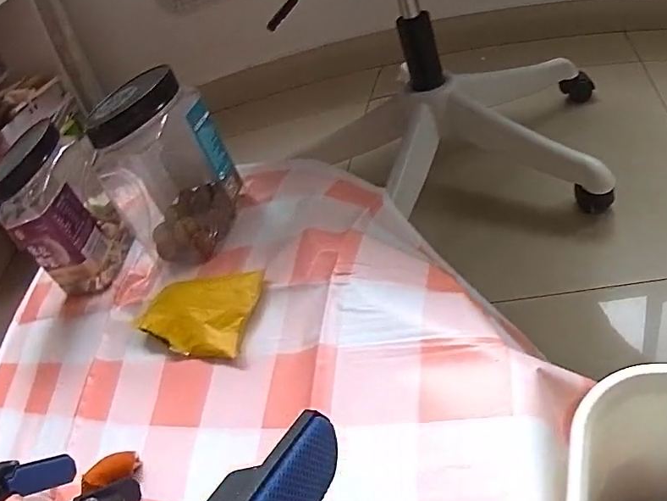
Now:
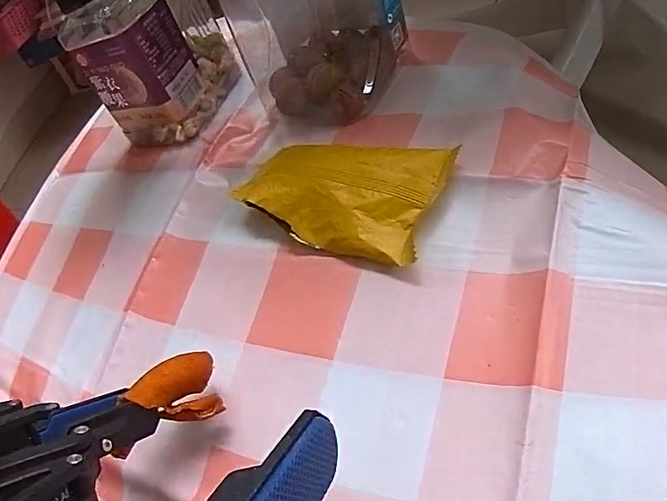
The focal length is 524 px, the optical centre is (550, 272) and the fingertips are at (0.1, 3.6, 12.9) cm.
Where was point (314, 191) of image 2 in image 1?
[180, 315]
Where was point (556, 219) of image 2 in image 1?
[326, 307]
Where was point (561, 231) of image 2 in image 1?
[329, 315]
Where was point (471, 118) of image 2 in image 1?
[281, 242]
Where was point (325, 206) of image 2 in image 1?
[187, 324]
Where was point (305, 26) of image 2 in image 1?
[172, 188]
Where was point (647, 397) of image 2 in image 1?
[386, 422]
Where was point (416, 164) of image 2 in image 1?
[241, 285]
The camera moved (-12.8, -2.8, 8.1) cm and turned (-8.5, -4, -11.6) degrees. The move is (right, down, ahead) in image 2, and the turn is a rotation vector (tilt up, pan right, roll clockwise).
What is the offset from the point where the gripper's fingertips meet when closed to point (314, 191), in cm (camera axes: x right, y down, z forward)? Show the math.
In image 1: (180, 315)
Lens distortion: too large to triangulate
Depth ≈ 26.3 cm
Right of the camera ≈ -12.9 cm
Down from the camera ≈ -4.4 cm
From the fingertips = (right, down, depth) − fingertips = (-12.9, -4.4, 26.3) − (0.1, 3.6, 12.9) = (-13.0, -8.0, 13.4) cm
Between the fingers? no
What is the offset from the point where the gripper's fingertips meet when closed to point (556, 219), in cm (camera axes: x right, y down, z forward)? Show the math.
In image 1: (326, 307)
Lens distortion: too large to triangulate
Depth ≈ 25.8 cm
Right of the camera = (x − centre x) × depth ÷ focal length = (556 − 550) × 25.8 ÷ 524 = 0.3 cm
Down from the camera = (y − centre y) × depth ÷ focal length = (219 − 272) × 25.8 ÷ 524 = -2.6 cm
From the fingertips = (right, down, depth) − fingertips = (0.3, -2.6, 25.8) − (0.1, 3.6, 12.9) = (0.2, -6.2, 12.9) cm
Between the fingers? no
